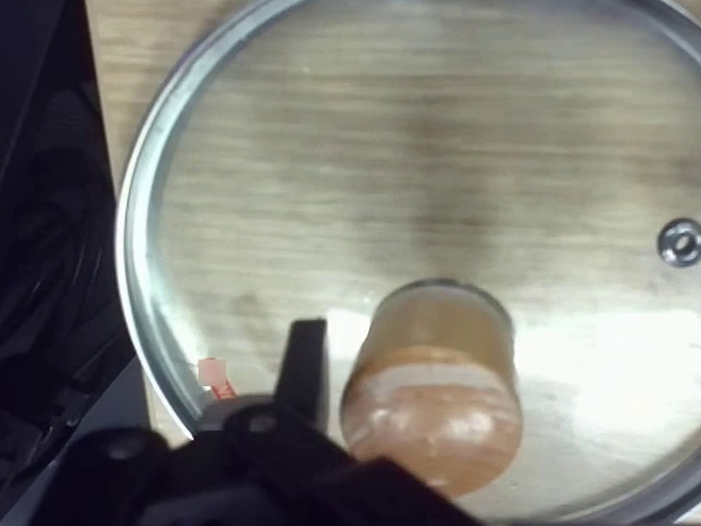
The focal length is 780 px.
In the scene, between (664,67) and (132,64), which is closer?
(664,67)

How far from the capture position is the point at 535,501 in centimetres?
23.7

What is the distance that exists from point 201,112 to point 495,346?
0.102 metres

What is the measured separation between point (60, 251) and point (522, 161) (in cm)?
30.5

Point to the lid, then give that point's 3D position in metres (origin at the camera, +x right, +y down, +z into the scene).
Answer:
(446, 127), at (0.024, -0.034, 0.196)

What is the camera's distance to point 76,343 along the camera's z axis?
1.365 ft

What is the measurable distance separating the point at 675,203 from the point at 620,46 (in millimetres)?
42

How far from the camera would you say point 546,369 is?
219 millimetres

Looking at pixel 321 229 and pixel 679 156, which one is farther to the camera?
pixel 321 229

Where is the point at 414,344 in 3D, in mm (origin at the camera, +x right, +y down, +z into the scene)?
(12, 15, 147)

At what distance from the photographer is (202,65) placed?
199mm

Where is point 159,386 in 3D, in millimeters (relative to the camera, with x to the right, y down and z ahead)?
(-53, 35, 223)

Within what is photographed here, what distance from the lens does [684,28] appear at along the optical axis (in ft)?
0.566

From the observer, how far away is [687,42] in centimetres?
17.6

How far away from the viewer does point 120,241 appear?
0.213 meters

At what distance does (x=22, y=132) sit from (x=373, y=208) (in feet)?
0.355

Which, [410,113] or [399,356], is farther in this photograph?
[410,113]

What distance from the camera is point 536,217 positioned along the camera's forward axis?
0.660ft
